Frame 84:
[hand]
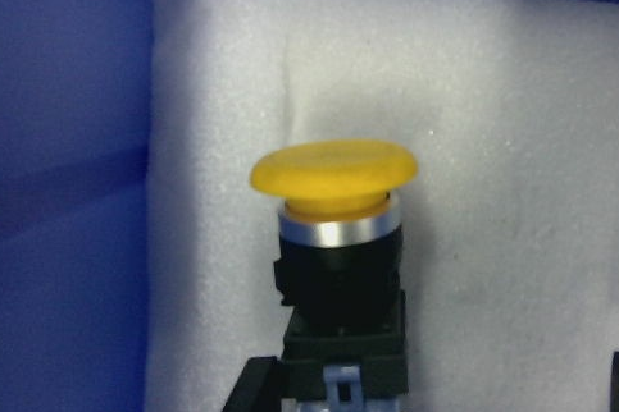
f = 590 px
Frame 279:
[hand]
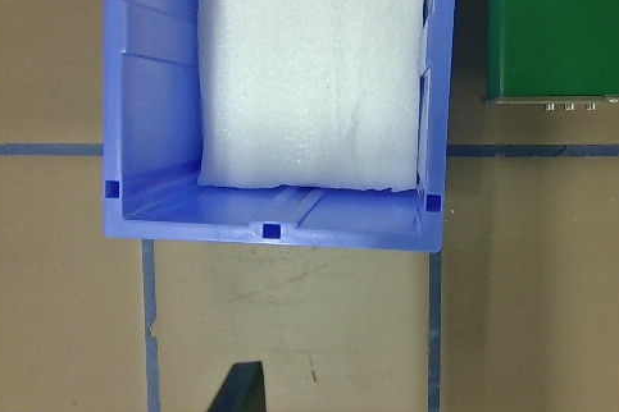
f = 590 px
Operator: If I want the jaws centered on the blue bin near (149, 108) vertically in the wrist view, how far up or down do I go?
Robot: 2.6 in up
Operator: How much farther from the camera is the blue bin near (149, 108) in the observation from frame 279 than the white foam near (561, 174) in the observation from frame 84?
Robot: 8.5 in
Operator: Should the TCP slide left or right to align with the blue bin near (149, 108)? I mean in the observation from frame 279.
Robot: left
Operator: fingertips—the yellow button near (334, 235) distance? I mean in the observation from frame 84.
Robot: 2.2 in
